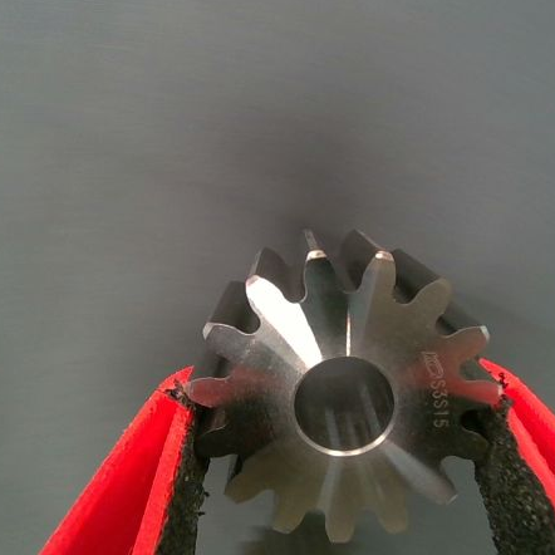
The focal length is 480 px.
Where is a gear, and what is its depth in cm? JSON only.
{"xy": [344, 392], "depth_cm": 7.5}
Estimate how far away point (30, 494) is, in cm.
16.0
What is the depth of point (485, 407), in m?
0.077
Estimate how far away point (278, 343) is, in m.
0.074
